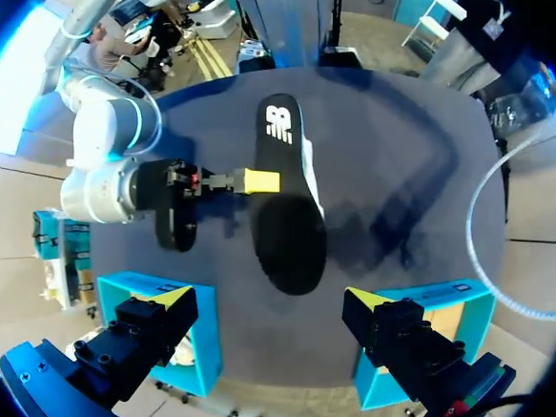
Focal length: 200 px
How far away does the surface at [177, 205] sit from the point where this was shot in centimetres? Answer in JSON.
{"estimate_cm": 20.9}
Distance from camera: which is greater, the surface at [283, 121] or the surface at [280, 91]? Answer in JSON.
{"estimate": "surface at [280, 91]"}
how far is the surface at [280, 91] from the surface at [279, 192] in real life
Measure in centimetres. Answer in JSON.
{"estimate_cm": 42.5}
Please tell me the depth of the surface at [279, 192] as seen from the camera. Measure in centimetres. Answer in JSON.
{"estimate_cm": 22.9}
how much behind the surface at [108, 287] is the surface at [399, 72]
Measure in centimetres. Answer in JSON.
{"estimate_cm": 80.0}
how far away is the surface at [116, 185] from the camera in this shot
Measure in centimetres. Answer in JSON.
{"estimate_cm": 19.7}
